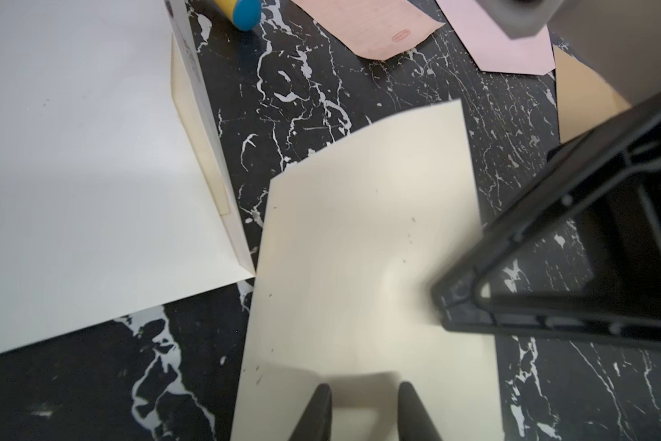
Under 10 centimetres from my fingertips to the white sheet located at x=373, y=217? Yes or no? Yes.
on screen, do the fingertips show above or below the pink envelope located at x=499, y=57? Below.
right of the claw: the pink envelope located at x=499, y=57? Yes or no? Yes.
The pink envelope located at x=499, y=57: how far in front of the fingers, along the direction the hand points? 0.323 metres.
